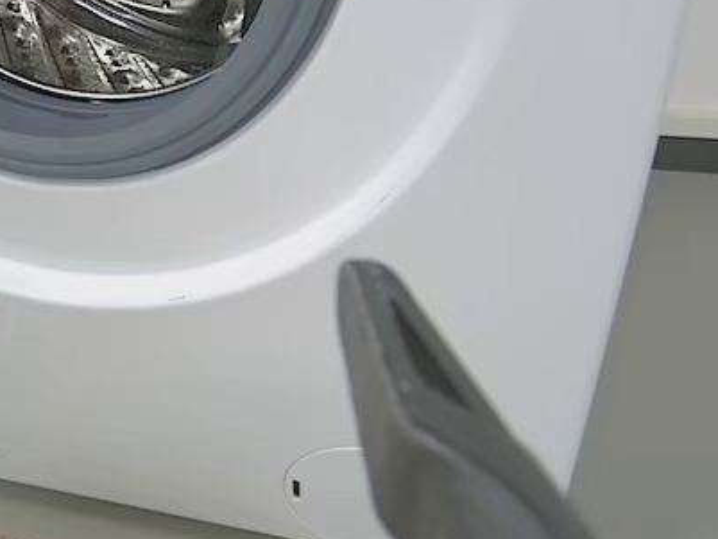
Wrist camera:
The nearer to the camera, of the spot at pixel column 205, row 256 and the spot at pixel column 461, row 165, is the spot at pixel column 461, row 165.
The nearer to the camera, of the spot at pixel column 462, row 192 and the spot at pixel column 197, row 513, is the spot at pixel column 462, row 192.
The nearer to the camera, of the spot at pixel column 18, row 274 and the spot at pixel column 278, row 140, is the spot at pixel column 278, row 140.
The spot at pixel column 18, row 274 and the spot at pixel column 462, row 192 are 10.9 inches apart.
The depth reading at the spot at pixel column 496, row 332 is 19.4 inches.
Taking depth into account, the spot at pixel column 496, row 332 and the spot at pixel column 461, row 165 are 4.1 inches apart.
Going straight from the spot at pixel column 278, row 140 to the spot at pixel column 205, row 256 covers 3.5 inches.
